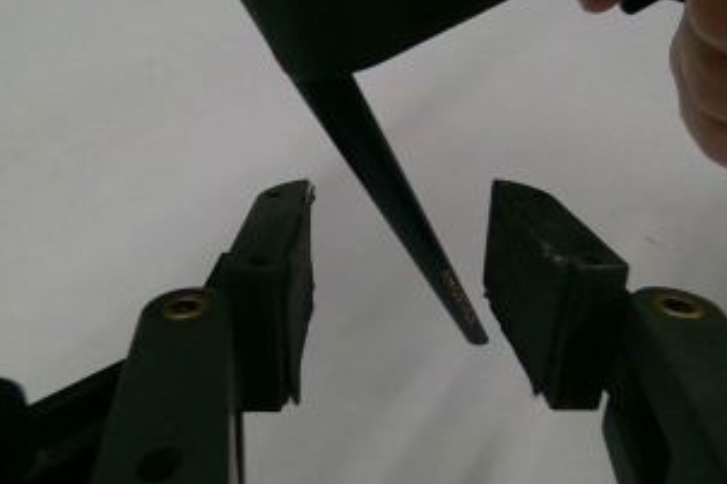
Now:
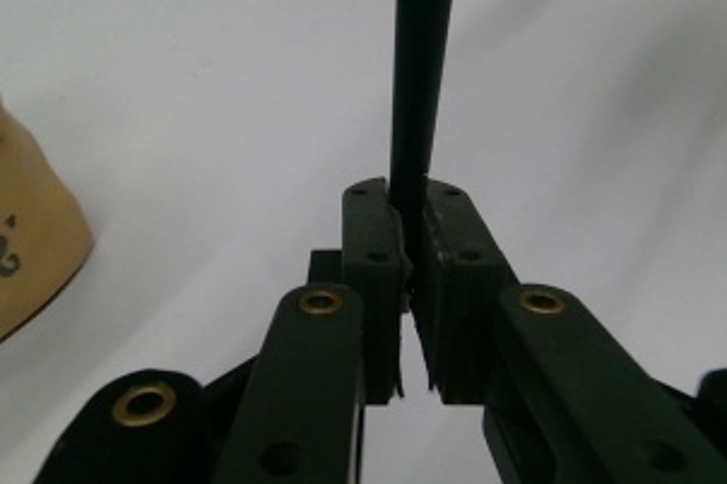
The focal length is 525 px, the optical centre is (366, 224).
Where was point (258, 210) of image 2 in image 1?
[11, 328]
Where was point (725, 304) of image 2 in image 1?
[508, 468]
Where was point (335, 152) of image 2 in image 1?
[123, 265]
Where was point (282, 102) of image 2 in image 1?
[85, 204]
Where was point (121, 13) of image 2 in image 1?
out of view
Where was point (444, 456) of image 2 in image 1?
out of view
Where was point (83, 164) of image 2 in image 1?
out of view
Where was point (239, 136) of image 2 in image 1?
[22, 239]
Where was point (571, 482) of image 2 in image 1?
on the gripper
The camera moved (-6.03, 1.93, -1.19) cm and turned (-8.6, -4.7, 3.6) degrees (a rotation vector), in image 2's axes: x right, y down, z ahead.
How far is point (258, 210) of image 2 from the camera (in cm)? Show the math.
Match in image 1: (11, 328)
Lens distortion: small
With the camera's turn undone = (11, 328) rotated by (8.6, 4.7, -3.6) degrees = (81, 264)
Parallax in x = 81 − 258 = -177 px
Pixels from centre = 81 − 366 = -285 px
Depth = (focal length × move right − pixels from centre × move ahead) / parallax = (525 × (-6.03) − (-285) × (-1.19)) / (-177) = (-3165.75 − 339.15) / (-177) = -3504.9 / (-177) = 19.8 cm
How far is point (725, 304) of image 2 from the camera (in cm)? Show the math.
Match in image 1: (508, 468)
Lens distortion: small
With the camera's turn undone = (508, 468) rotated by (8.6, 4.7, -3.6) degrees = (559, 373)
Parallax in x = 559 − 725 = -166 px
Pixels from centre = 559 − 366 = 193 px
Depth = (focal length × move right − pixels from centre × move ahead) / parallax = (525 × (-6.03) − 193 × (-1.19)) / (-166) = (-3165.75 − (-229.67)) / (-166) = -2936.08 / (-166) = 17.7 cm
